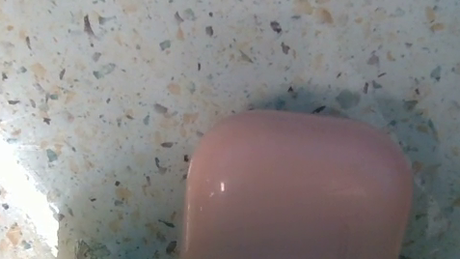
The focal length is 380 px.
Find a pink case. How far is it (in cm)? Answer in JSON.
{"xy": [298, 198], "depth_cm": 6.7}
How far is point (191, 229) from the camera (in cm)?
7.2
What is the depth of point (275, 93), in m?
0.084
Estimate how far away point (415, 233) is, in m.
0.092
